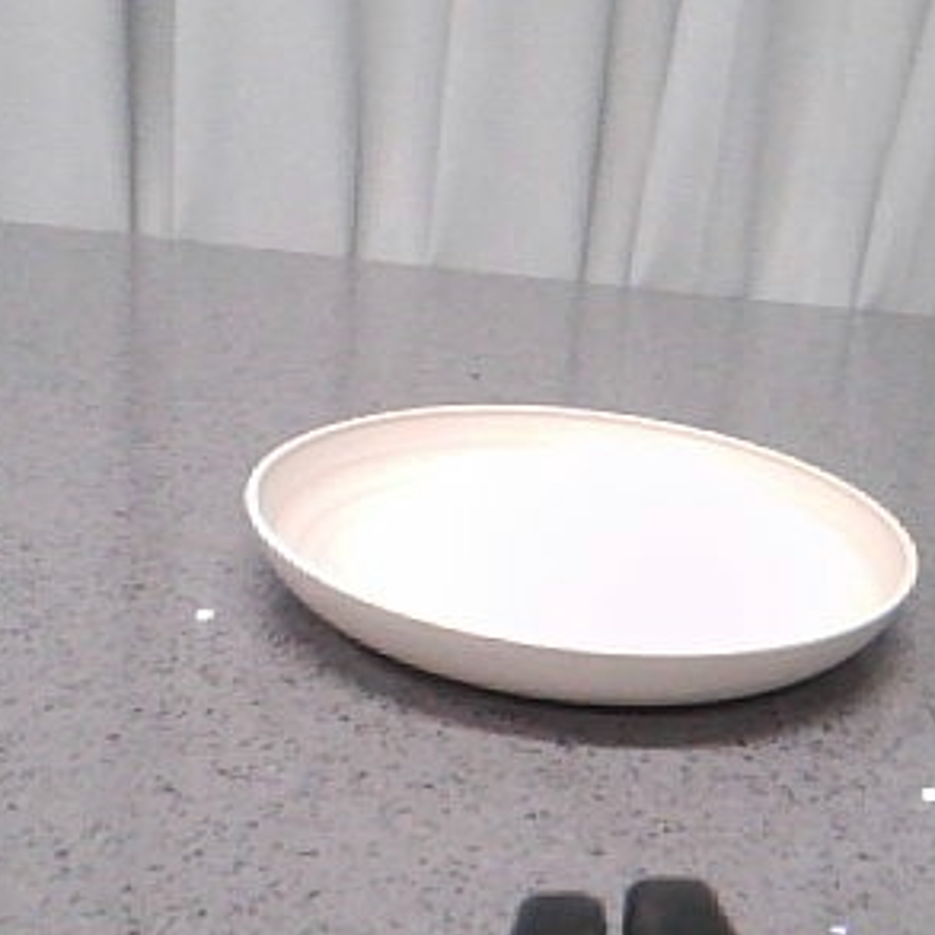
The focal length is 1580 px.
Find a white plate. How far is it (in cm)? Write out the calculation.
Position in the image: (547, 550)
Edge pixels: (250, 515), (905, 597)
Span in pixels = √((905 − 250)² + (597 − 515)²) = 660 px
Actual span ≈ 18.6 cm
Depth = focal length × actual span / span in pixels = 1580 × 18.6 / 660 = 44.5 cm
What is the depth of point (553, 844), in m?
0.35
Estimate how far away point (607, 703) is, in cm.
39.8
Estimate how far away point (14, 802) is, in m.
0.34
